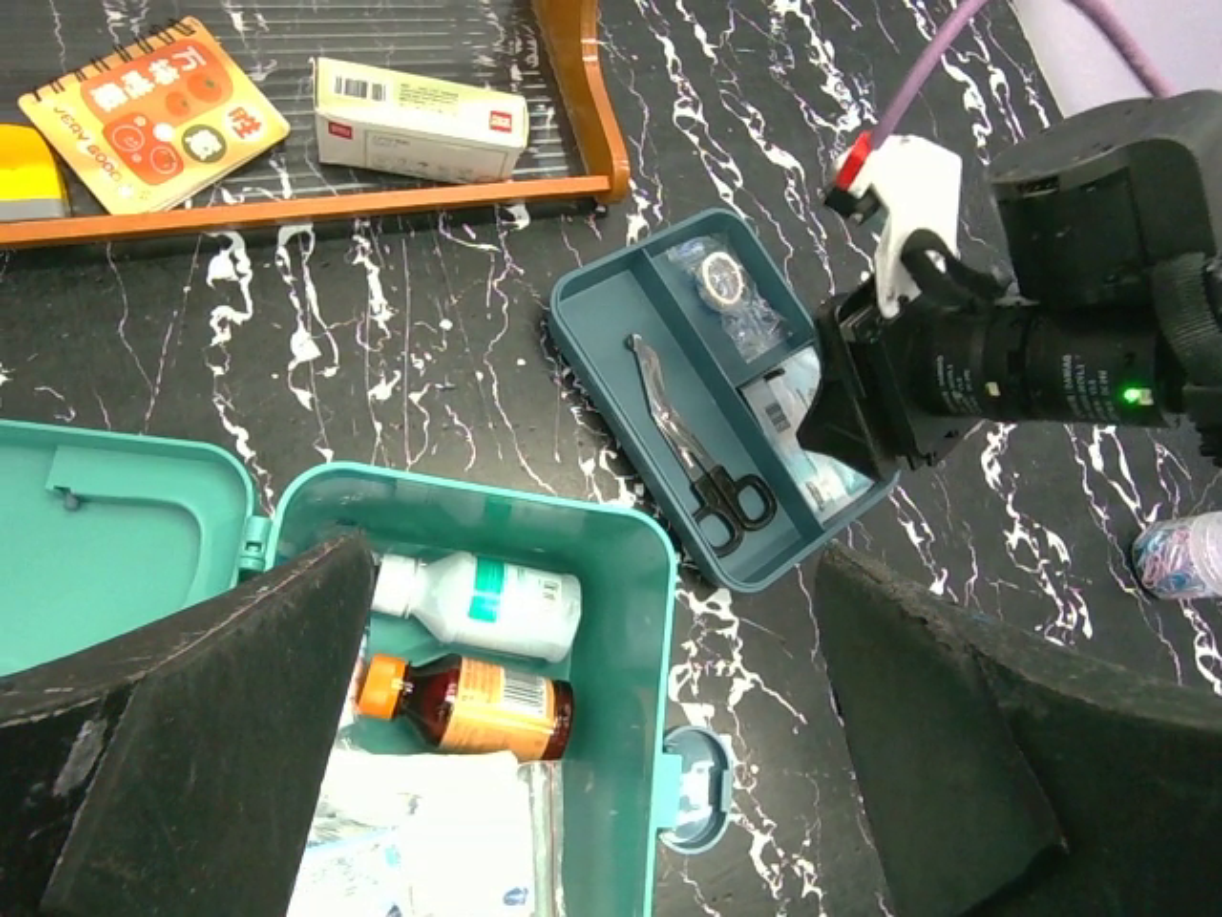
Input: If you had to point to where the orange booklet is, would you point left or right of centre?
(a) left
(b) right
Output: (a)
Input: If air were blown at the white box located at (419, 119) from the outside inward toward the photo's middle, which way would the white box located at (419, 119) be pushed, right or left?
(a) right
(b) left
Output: (a)
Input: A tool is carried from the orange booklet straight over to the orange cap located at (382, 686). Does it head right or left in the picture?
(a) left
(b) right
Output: (b)
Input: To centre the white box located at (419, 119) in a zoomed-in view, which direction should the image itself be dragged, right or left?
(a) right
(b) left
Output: (a)
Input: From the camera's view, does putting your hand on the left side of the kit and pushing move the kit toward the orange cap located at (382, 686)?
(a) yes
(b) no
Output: (b)
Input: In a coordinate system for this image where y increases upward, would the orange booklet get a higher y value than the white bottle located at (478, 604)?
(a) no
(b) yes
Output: (b)
